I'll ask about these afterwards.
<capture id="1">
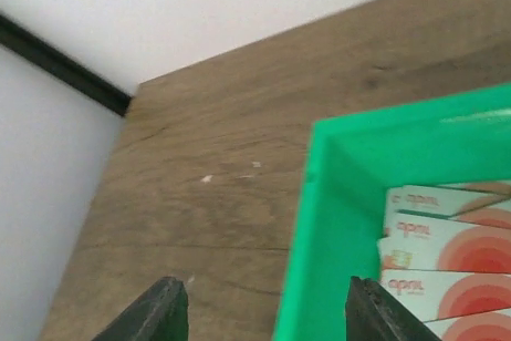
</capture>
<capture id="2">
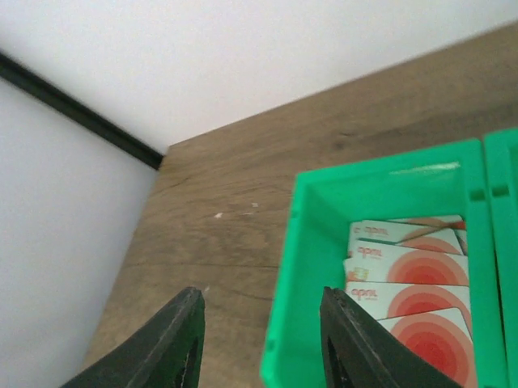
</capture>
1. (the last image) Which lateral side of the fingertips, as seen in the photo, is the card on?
right
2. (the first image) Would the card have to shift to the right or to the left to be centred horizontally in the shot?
left
